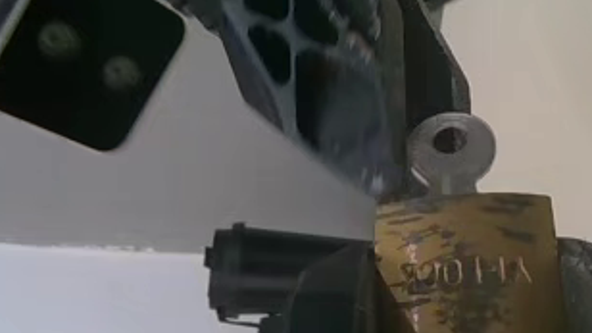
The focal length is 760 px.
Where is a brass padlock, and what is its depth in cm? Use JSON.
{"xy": [468, 260], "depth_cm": 9.3}
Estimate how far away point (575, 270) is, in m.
0.090
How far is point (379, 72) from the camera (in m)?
0.101
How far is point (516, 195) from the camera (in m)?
0.093
